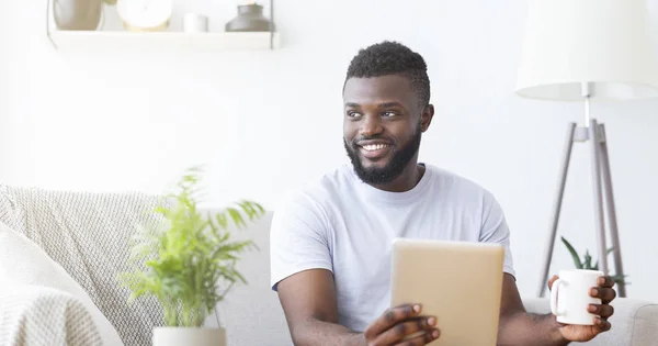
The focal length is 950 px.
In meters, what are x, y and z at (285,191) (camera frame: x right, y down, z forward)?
(-0.16, 0.07, 3.40)

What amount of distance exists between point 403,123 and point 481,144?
4.64 feet

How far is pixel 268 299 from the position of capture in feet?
7.94

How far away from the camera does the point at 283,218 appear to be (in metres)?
2.10

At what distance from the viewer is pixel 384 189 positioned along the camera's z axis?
2146 millimetres

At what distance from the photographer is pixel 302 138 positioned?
3.41m

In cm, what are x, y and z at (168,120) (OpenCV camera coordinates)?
(-57, -19, 337)

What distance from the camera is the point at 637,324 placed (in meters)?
2.10

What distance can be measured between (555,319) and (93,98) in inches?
80.4

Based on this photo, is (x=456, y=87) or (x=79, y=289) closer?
(x=79, y=289)

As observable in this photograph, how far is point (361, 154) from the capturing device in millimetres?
2078

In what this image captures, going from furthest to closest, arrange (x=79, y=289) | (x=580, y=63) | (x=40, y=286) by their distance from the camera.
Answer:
1. (x=580, y=63)
2. (x=79, y=289)
3. (x=40, y=286)

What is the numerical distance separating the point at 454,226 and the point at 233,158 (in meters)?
1.42

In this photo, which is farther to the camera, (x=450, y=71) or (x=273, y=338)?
(x=450, y=71)

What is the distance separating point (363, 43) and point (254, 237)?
1.21 metres

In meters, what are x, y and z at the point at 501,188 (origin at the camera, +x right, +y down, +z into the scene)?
(0.63, 0.06, 3.47)

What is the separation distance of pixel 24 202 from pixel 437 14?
1.78 metres

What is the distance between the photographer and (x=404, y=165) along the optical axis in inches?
83.3

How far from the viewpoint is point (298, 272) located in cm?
198

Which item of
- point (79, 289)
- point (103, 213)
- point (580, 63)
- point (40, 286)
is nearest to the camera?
point (40, 286)

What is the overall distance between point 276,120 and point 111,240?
122 cm

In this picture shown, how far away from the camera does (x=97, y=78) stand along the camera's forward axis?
132 inches

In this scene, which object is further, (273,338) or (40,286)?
(273,338)
